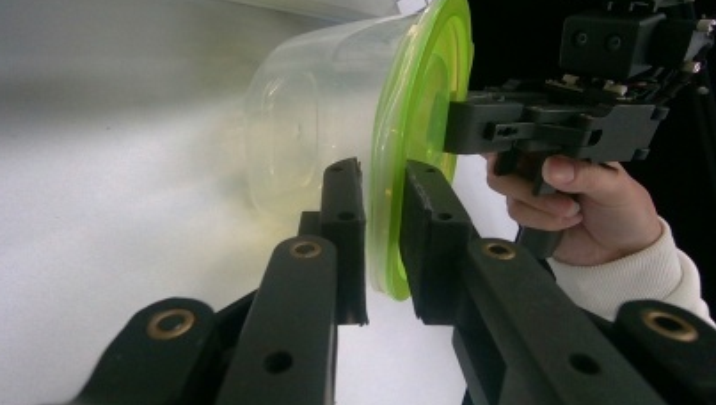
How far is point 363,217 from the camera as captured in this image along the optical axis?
82 millimetres

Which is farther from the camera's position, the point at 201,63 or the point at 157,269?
the point at 201,63

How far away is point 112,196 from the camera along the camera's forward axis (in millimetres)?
113

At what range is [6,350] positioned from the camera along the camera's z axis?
0.085 metres

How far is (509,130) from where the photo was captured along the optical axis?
180mm

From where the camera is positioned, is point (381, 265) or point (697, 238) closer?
point (381, 265)

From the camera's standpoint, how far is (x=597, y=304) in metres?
0.266

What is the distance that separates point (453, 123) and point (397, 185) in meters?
0.079

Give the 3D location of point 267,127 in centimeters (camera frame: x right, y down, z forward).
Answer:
(-3.8, -3.1, 15.9)

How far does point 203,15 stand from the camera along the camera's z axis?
0.529ft

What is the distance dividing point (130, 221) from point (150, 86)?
0.162 ft

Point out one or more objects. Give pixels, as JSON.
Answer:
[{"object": "green lid", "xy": [421, 123]}]

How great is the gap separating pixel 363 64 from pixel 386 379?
15.8cm

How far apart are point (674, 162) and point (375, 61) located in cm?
114.4

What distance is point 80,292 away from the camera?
10.0cm

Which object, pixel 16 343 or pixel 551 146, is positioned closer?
pixel 16 343

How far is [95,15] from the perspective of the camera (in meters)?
0.122

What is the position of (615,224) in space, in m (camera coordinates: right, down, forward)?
(0.155, 0.013, 0.232)
